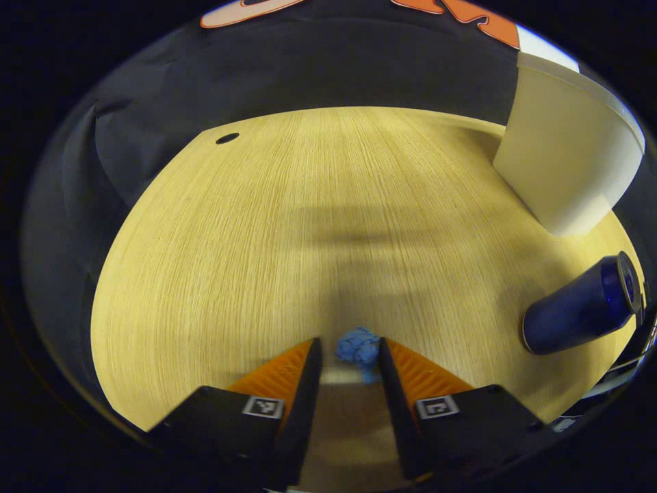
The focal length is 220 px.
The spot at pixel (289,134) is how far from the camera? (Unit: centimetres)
Around 36.7 cm.
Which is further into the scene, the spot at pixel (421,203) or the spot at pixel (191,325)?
The spot at pixel (421,203).
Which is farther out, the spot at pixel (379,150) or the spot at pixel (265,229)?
The spot at pixel (379,150).
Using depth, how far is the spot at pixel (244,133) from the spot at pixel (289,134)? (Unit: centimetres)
Around 12.2 cm.
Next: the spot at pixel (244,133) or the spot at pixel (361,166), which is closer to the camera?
The spot at pixel (361,166).
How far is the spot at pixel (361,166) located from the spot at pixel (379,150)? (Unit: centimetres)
Around 6.2 cm.
